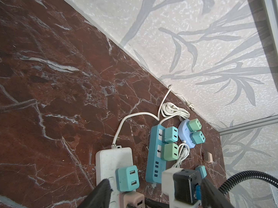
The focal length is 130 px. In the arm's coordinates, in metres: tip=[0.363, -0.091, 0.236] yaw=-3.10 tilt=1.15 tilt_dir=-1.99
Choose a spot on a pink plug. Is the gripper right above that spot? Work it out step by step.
Pink plug: at (133, 199)
Spot straight below the gripper: (67, 188)
Gap right in the picture ≈ 0.088 m
Gap up in the picture ≈ -0.018 m
Picture right, in the arm's axes = (cos(yaw), sin(yaw)) = (cos(-3.10), sin(-3.10)) = (-0.999, -0.042)
Picture up, in the arm's axes = (-sin(yaw), cos(yaw)) = (0.042, -0.999)
Move = gap right × picture right + gap up × picture up = 0.088 × (-0.999, -0.042) + (-0.018) × (0.042, -0.999) = (-0.089, 0.014) m
Target = tip + move = (0.363, -0.091) + (-0.089, 0.014) = (0.274, -0.077) m
Distance to move = √((-0.089)² + 0.014²) = 0.090 m
Lined up (within 0.02 m)? 0.090 ≥ 0.02, so no
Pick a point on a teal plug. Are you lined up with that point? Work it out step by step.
Teal plug: at (126, 178)
Spot straight below the gripper: (67, 188)
Gap right in the picture ≈ 0.076 m
Gap up in the picture ≈ 0.013 m
Picture right, in the arm's axes = (cos(yaw), sin(yaw)) = (cos(-3.10), sin(-3.10)) = (-0.999, -0.042)
Picture up, in the arm's axes = (-sin(yaw), cos(yaw)) = (0.042, -0.999)
Move = gap right × picture right + gap up × picture up = 0.076 × (-0.999, -0.042) + 0.013 × (0.042, -0.999) = (-0.075, -0.016) m
Target = tip + move = (0.363, -0.091) + (-0.075, -0.016) = (0.288, -0.107) m
Distance to move = √((-0.075)² + (-0.016)²) = 0.077 m
Lined up (within 0.02 m)? 0.077 ≥ 0.02, so no
